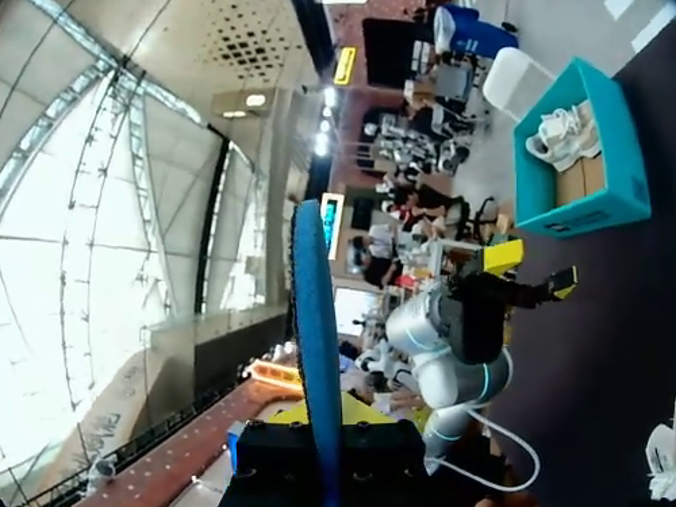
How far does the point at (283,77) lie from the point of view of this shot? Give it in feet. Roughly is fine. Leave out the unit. 17
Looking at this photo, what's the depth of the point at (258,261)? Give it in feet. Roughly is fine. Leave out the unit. 21
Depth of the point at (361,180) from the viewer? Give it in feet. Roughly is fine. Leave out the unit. 22
